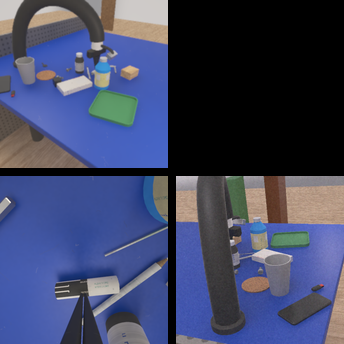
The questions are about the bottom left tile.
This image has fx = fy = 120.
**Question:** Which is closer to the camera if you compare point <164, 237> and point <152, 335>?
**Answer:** point <164, 237>

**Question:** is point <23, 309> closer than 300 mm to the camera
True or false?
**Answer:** true

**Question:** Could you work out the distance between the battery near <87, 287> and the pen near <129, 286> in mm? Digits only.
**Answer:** 48

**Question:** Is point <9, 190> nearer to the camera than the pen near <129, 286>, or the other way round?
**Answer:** point <9, 190>

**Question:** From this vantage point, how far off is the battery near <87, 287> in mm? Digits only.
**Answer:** 115

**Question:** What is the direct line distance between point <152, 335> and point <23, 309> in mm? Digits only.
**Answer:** 188

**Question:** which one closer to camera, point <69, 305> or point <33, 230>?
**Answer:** point <33, 230>

